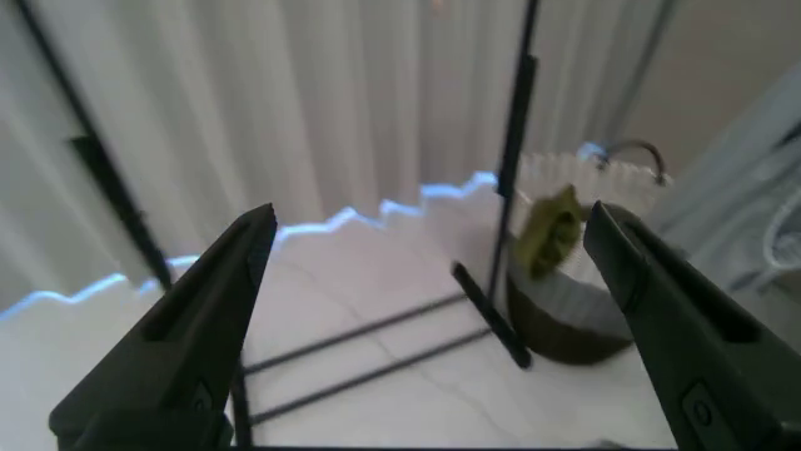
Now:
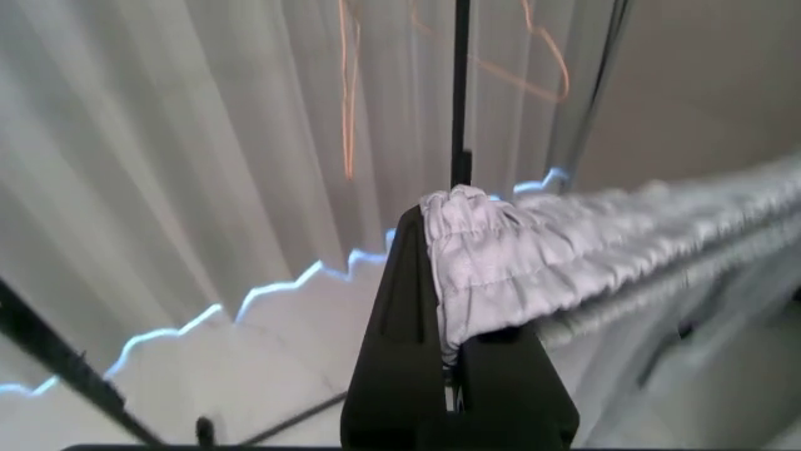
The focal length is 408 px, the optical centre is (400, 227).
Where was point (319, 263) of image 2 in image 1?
[351, 210]
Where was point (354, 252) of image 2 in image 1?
[387, 203]
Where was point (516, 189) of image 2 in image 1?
hidden
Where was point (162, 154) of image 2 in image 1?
[217, 70]
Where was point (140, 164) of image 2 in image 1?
[196, 77]
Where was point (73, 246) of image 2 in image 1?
[123, 155]
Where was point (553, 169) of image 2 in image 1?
[589, 144]
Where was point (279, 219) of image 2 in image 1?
[319, 157]
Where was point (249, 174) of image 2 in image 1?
[297, 104]
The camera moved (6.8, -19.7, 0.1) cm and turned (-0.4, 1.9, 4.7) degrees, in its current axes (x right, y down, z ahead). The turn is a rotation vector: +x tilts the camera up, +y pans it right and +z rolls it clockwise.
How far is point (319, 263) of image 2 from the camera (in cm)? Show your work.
Match in image 1: (351, 210)
Lens distortion: small
Without the rotation = (351, 210) rotated by (0.4, -1.9, -4.7) degrees = (336, 212)
Parallax in y = 212 − 263 = -51 px
Pixels from centre = 212 − 227 = -15 px
Depth = (focal length × move down − pixels from centre × move ahead) ÷ parallax = (408 × (-19.7) − (-15) × 0.1) ÷ (-51) = (-8037.6 − (-1.5)) ÷ (-51) = -8036.1 ÷ (-51) = 157.6 cm
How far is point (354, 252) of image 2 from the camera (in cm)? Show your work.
Match in image 1: (387, 203)
Lens distortion: small
Without the rotation = (387, 203) rotated by (0.4, -1.9, -4.7) degrees = (371, 202)
Parallax in y = 202 − 252 = -50 px
Pixels from centre = 202 − 227 = -25 px
Depth = (focal length × move down − pixels from centre × move ahead) ÷ parallax = (408 × (-19.7) − (-25) × 0.1) ÷ (-50) = (-8037.6 − (-2.5)) ÷ (-50) = -8035.1 ÷ (-50) = 160.7 cm
